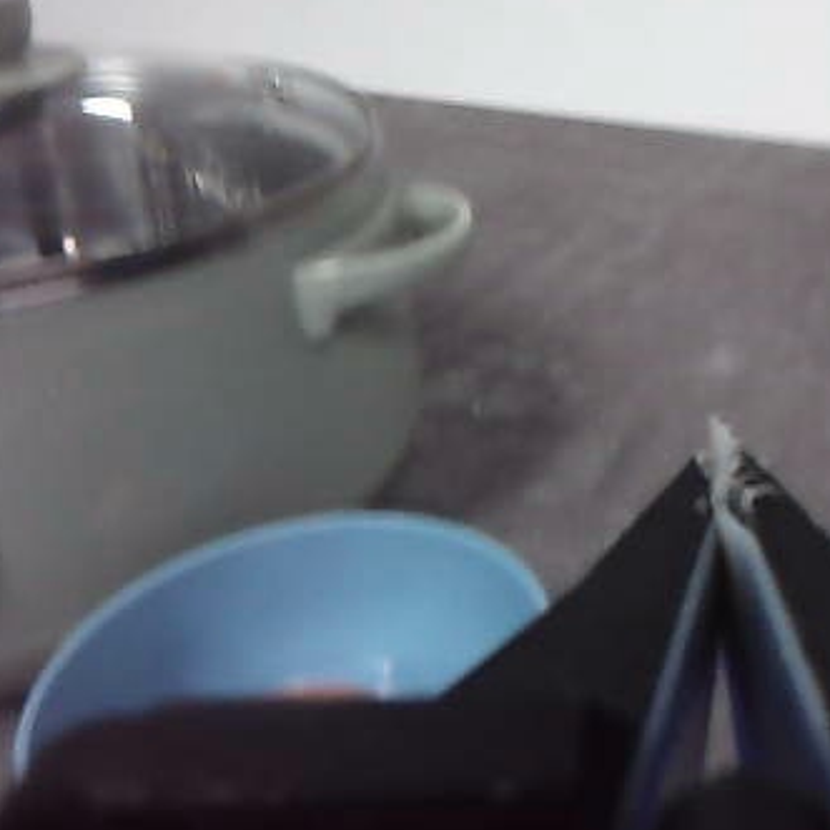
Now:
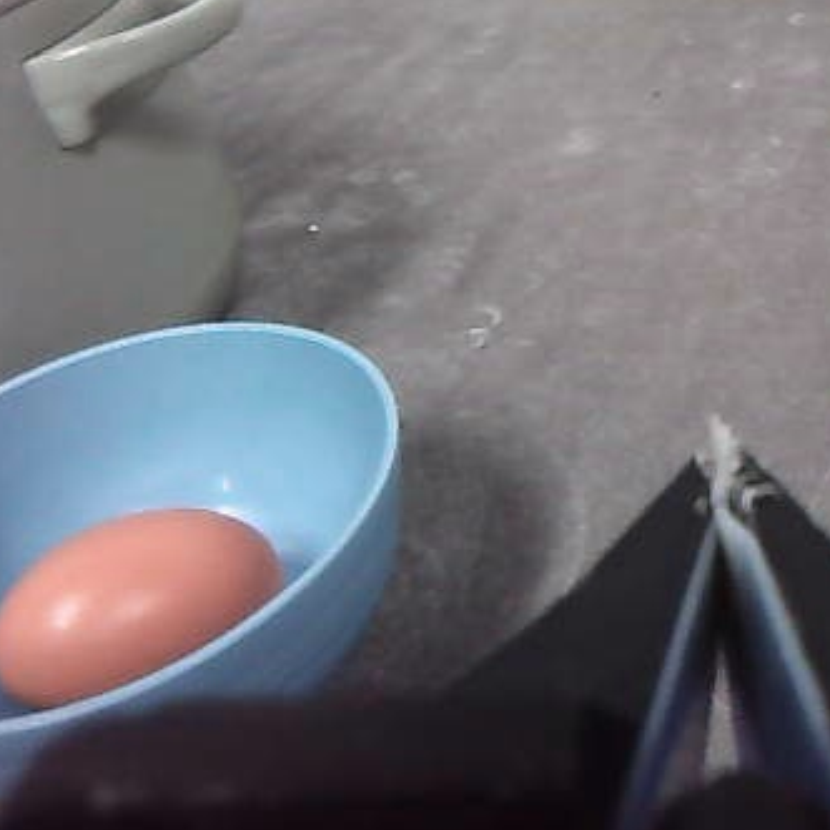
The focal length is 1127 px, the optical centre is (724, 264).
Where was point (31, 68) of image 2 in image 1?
[297, 280]
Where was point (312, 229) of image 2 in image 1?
[471, 410]
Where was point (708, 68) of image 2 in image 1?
out of view
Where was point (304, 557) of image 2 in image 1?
hidden
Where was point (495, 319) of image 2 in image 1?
hidden
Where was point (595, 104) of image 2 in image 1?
[740, 324]
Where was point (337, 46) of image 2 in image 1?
[512, 228]
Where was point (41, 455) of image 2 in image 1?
[232, 614]
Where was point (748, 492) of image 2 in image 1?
on the gripper
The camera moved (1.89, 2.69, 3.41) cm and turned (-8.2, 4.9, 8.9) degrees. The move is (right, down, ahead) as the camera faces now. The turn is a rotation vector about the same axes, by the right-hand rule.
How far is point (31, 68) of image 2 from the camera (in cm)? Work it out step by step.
In image 1: (297, 280)
Lens distortion: small
Corrected for the turn = (297, 280) rotated by (8.2, -4.9, -8.9) degrees = (176, 193)
Parallax in x = 176 - 31 = 145 px
Pixels from centre = 176 - 724 = -548 px
Depth = (focal length * move right - pixels from centre * move ahead) / parallax = (1127 * 1.89 - (-548) * 3.41) / 145 = (2130.03 - (-1868.68)) / 145 = 3998.71 / 145 = 27.6 cm
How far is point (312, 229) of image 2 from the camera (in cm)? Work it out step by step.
In image 1: (471, 410)
Lens distortion: small
Corrected for the turn = (471, 410) rotated by (8.2, -4.9, -8.9) degrees = (385, 295)
Parallax in x = 385 - 312 = 73 px
Pixels from centre = 385 - 724 = -339 px
Depth = (focal length * move right - pixels from centre * move ahead) / parallax = (1127 * 1.89 - (-339) * 3.41) / 73 = (2130.03 - (-1155.99)) / 73 = 3286.02 / 73 = 45.0 cm
